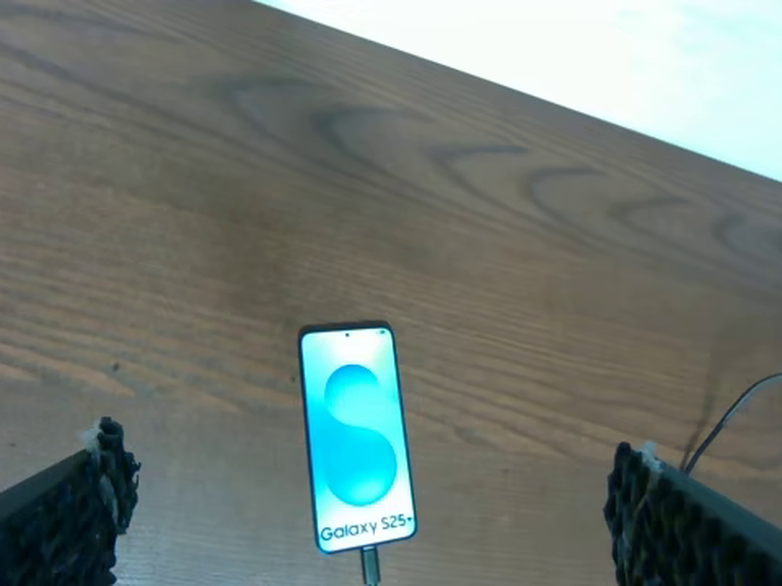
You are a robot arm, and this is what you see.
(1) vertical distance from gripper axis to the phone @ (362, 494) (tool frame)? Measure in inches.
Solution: 8.9 down
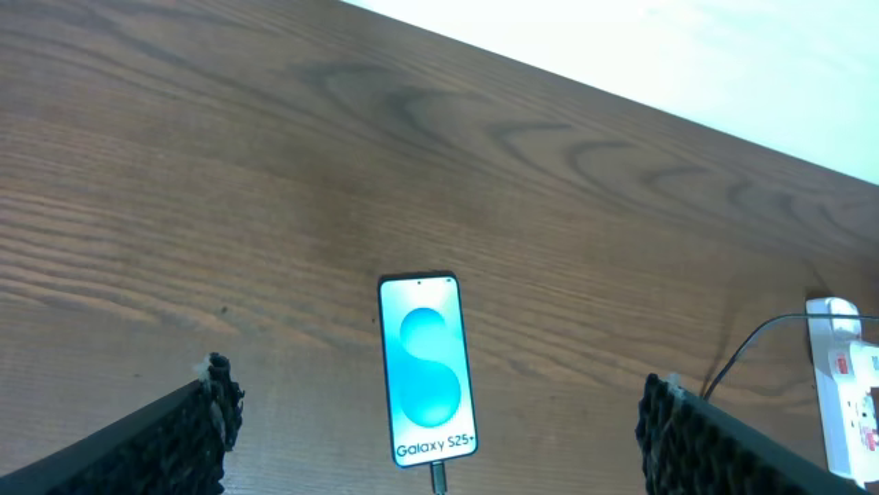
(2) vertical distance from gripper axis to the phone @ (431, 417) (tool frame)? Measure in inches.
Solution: 8.9 down
